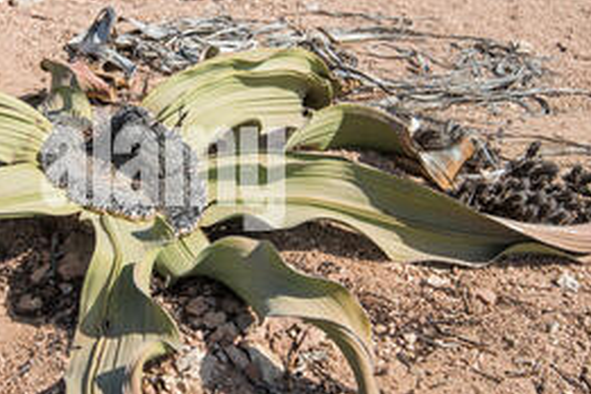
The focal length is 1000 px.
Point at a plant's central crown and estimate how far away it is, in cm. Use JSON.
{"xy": [125, 166], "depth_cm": 154.3}
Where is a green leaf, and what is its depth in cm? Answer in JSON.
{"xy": [118, 363], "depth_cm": 126.7}
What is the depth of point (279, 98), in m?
1.666
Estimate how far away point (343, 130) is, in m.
1.641
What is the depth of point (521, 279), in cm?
146.6
